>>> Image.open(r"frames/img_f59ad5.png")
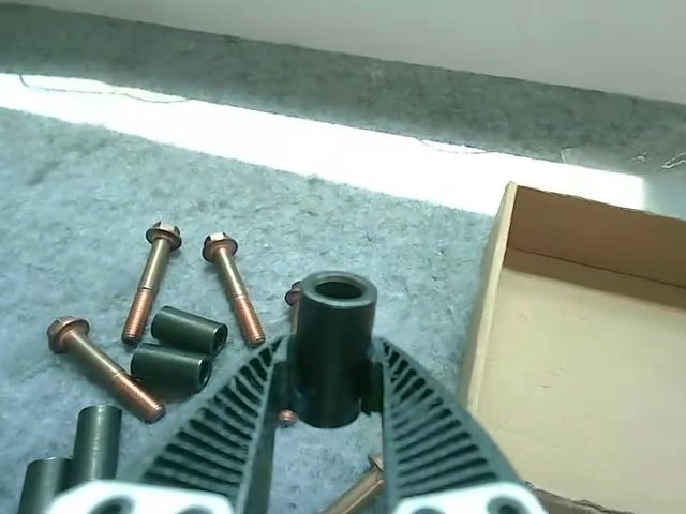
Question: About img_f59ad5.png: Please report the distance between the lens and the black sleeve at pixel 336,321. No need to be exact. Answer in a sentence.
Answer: The black sleeve at pixel 336,321 is at a depth of 0.11 m.

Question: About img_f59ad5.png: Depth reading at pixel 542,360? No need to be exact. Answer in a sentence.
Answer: The camera is separated from pixel 542,360 by 0.25 m.

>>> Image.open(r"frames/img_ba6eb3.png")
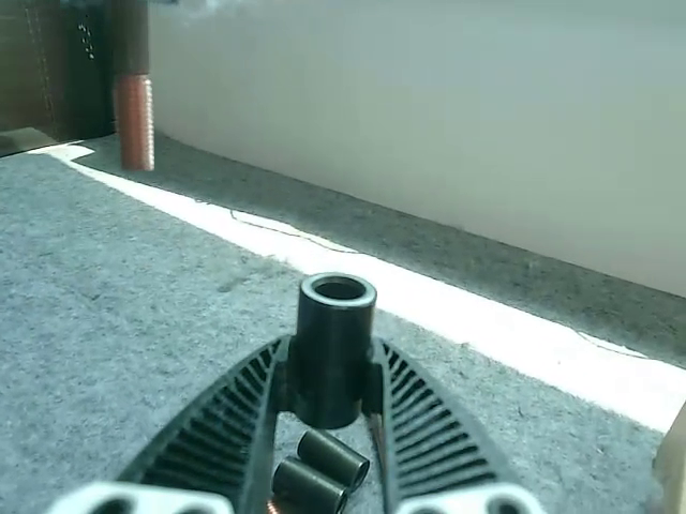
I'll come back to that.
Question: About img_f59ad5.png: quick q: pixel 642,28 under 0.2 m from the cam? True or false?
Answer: False.

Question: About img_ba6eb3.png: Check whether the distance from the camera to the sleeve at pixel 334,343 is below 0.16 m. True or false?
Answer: True.

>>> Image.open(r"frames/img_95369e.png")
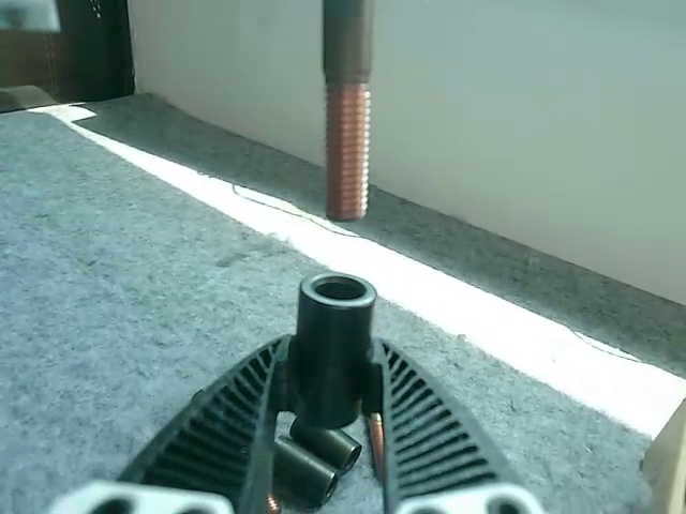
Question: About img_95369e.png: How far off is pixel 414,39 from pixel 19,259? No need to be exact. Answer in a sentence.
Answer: The segment joining pixel 19,259 and pixel 414,39 has a length of 0.39 m.

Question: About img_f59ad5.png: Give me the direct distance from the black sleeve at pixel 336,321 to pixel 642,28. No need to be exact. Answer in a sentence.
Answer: The real-world distance between the black sleeve at pixel 336,321 and pixel 642,28 is approximately 0.39 m.

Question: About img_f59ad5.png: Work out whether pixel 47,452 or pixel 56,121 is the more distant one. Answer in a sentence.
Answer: Comparing how far pixel 47,452 and pixel 56,121 are from the camera, the farther is pixel 56,121.

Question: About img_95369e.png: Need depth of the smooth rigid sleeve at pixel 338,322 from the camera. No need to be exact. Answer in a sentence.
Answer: The smooth rigid sleeve at pixel 338,322 is at a depth of 0.11 m.

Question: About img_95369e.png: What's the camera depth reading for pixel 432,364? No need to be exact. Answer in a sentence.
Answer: From where the picture was taken, pixel 432,364 is about 0.32 m away.

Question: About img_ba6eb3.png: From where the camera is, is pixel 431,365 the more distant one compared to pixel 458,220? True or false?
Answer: False.

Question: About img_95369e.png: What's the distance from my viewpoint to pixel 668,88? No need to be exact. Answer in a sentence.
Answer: The z-distance from the camera to pixel 668,88 is 0.37 m.

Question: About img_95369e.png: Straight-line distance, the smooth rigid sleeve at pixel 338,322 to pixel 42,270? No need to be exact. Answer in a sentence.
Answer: The distance from the smooth rigid sleeve at pixel 338,322 to pixel 42,270 is 0.32 m.

